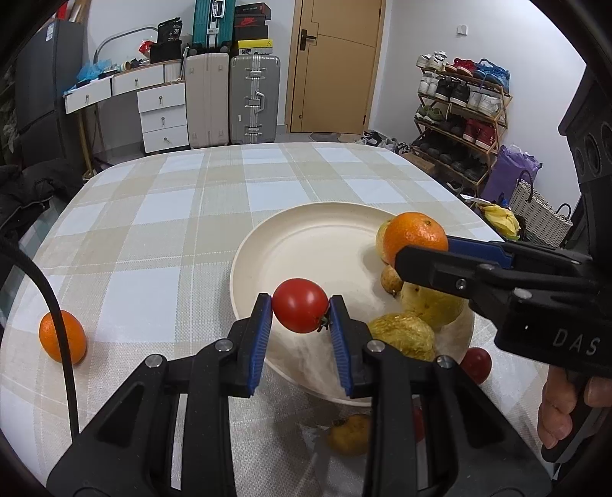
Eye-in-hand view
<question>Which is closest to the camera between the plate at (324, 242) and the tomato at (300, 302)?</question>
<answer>tomato</answer>
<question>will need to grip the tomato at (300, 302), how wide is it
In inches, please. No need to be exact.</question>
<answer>1</answer>
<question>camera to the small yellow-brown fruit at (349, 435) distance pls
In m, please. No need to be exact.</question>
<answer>0.09</answer>
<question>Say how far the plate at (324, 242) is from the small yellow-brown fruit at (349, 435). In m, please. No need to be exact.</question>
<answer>0.17</answer>
